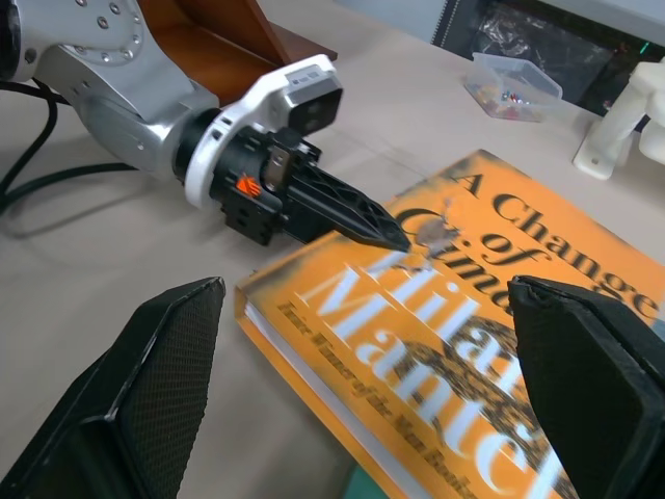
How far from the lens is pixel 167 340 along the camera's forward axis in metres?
0.072

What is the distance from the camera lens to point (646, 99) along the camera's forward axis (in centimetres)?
44.6

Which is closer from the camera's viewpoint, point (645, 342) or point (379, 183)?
point (645, 342)

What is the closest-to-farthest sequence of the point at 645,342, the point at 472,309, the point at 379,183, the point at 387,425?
the point at 645,342, the point at 387,425, the point at 472,309, the point at 379,183

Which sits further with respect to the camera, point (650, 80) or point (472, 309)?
point (650, 80)

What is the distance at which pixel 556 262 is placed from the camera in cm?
25.3

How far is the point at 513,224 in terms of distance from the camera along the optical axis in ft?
0.885

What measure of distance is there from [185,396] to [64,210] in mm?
252

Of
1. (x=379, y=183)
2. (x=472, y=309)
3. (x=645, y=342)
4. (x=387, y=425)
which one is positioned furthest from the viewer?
(x=379, y=183)

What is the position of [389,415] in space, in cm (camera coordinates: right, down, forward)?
(2.6, 6.9, 17.0)

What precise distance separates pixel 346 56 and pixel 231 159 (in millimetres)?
416

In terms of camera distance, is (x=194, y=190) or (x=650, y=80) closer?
(x=194, y=190)

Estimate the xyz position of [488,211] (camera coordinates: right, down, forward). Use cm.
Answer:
(10.9, -2.6, 27.3)

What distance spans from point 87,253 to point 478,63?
1.815 feet

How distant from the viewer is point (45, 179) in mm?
283

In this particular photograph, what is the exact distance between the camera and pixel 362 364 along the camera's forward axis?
18.3cm

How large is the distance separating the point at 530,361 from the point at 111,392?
82 mm

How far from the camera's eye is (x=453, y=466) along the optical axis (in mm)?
162

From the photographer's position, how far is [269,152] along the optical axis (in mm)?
219

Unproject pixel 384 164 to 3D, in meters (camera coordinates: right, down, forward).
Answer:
(0.057, -0.082, 0.394)

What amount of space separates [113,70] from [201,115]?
0.158 ft

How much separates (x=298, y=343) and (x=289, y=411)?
0.052m

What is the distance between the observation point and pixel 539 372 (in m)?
0.085
